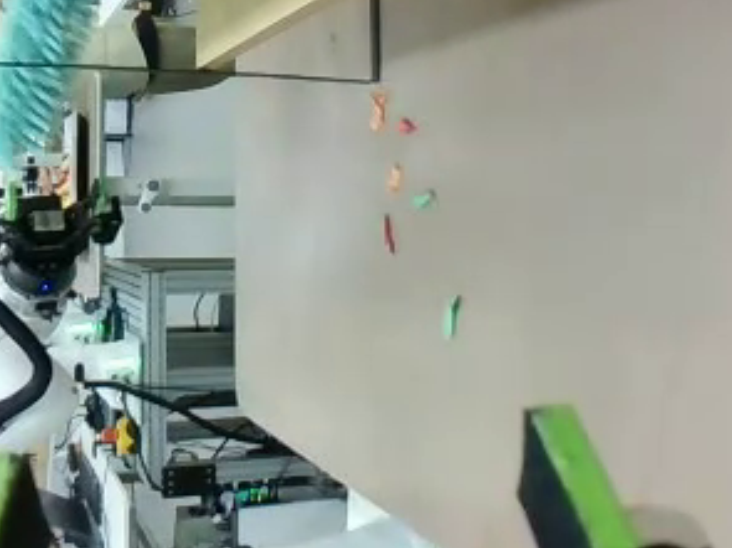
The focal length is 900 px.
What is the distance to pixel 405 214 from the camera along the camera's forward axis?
0.72 meters

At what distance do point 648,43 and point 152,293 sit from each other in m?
2.16

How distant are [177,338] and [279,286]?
71.21 inches

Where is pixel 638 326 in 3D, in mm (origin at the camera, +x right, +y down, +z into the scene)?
(151, 31, 481)

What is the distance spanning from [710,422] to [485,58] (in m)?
0.30

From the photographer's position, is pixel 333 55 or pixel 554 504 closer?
pixel 554 504

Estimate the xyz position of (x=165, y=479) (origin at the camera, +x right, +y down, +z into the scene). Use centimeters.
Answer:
(-53.7, 57.2, 237.0)

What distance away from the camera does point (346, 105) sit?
81.8 centimetres

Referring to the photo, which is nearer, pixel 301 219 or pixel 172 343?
pixel 301 219

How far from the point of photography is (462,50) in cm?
63.1

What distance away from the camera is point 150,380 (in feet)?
7.85

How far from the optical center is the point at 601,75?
1.637ft

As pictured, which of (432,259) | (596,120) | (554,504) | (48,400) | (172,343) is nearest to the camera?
(554,504)

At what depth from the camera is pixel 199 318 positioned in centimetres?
303.2

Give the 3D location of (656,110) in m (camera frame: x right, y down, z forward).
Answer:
(0.158, -0.084, 0.460)

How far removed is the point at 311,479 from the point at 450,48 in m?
2.10

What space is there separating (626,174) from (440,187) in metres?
0.21

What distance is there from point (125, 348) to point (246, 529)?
62.1 cm

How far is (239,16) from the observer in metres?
0.58

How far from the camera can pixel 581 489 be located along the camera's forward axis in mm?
134

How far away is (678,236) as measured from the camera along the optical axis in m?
0.45

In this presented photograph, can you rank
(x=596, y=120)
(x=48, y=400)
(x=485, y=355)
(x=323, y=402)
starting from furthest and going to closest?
(x=48, y=400)
(x=323, y=402)
(x=485, y=355)
(x=596, y=120)
